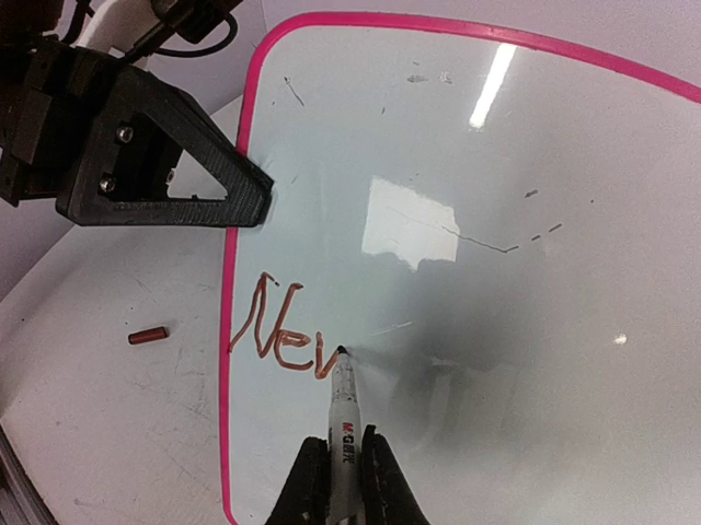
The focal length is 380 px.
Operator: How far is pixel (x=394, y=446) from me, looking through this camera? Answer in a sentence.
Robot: Pixel (x=394, y=446) sits 14.8 centimeters from the camera.
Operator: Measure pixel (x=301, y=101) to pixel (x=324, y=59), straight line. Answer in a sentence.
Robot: The Euclidean distance from pixel (x=301, y=101) to pixel (x=324, y=59) measures 1.8 centimeters.
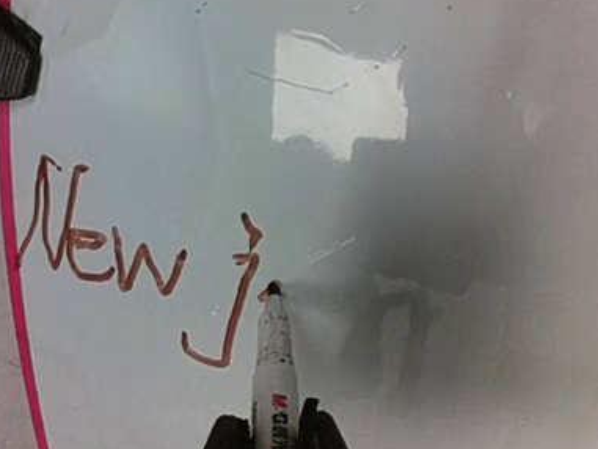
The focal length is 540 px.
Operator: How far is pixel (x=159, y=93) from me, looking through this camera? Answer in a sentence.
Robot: Pixel (x=159, y=93) sits 13.9 centimeters from the camera.
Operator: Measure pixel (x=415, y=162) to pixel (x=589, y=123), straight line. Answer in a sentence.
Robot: The Euclidean distance from pixel (x=415, y=162) to pixel (x=589, y=123) measures 4.4 centimeters.
